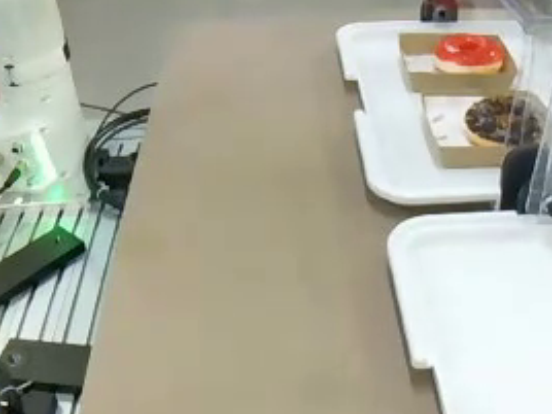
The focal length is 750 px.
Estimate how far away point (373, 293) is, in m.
0.65
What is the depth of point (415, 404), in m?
0.55
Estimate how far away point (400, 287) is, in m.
0.61
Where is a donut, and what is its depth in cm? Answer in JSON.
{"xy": [462, 54], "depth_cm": 94.0}
